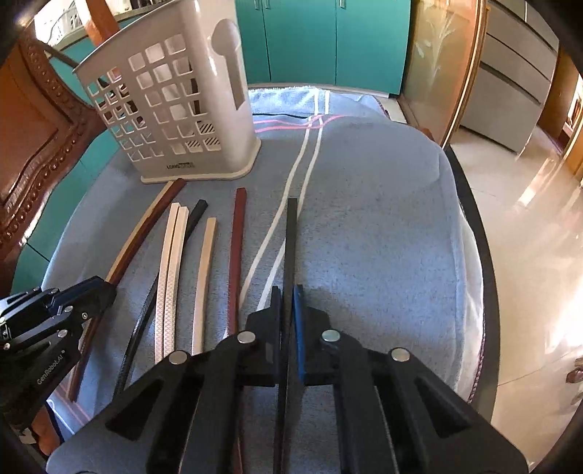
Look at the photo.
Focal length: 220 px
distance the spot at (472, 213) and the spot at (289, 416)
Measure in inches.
38.1

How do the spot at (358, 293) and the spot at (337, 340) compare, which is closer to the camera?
spot at (337, 340)

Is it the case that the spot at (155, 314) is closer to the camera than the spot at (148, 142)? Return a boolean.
true

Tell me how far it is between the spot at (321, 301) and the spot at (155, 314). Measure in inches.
4.5

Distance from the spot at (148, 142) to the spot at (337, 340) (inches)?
8.3

